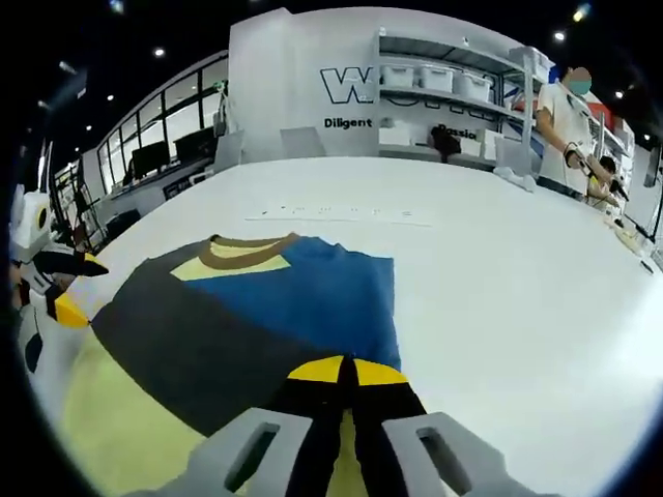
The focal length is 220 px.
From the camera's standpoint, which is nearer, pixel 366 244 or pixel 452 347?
pixel 452 347

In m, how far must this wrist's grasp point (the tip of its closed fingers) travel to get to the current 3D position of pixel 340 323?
0.031

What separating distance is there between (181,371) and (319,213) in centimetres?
28.2

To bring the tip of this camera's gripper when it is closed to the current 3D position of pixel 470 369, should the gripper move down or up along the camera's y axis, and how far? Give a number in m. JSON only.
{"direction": "down", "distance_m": 0.021}

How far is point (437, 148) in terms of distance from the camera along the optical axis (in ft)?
5.409

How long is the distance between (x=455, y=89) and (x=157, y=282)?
7.306 feet

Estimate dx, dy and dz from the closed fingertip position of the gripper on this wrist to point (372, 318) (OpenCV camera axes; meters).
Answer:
(0.010, -0.012, 0.026)

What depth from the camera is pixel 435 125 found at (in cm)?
194.6

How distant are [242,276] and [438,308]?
0.186 meters

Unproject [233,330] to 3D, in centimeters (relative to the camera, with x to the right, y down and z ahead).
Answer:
(-8.5, 5.6, 14.7)

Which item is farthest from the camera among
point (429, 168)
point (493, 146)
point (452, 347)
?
point (493, 146)

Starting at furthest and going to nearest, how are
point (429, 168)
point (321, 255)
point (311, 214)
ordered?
point (429, 168) > point (311, 214) > point (321, 255)

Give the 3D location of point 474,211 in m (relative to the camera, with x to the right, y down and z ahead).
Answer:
(0.242, -0.087, 0.345)

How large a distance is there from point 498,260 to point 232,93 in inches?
105.39

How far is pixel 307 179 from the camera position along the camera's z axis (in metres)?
0.527

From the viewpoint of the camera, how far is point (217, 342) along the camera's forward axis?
0.137 m

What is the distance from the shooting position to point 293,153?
5.355ft

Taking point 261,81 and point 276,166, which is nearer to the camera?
point 276,166

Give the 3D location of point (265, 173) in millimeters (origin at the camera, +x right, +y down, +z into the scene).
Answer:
(-253, -277, 639)

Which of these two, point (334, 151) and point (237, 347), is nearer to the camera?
point (237, 347)

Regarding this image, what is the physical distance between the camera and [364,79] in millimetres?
1762

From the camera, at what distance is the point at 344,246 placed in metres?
0.250

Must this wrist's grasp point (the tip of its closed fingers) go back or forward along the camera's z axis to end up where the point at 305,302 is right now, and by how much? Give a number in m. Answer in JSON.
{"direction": "forward", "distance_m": 0.046}

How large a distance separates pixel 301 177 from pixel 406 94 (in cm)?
178.2

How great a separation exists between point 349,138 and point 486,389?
2.504m

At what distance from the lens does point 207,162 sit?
1808 millimetres

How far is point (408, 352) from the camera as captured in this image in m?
0.136
